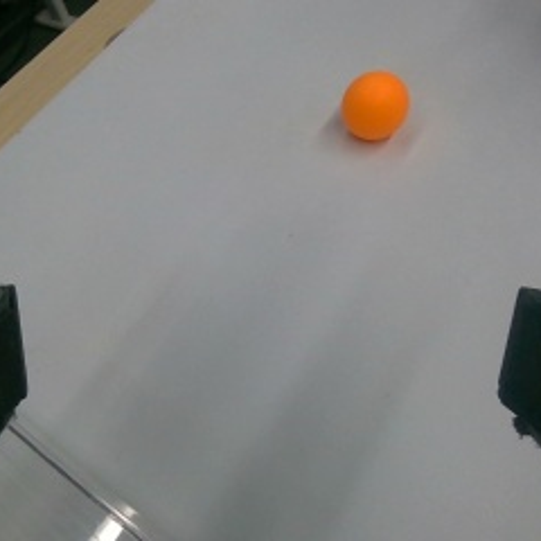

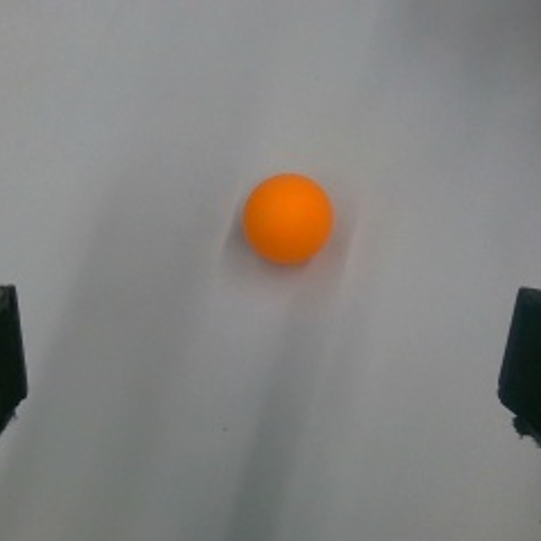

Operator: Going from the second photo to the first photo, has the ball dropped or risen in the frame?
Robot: Risen.
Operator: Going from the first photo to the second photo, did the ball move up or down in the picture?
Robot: Down.
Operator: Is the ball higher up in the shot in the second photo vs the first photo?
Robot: No.
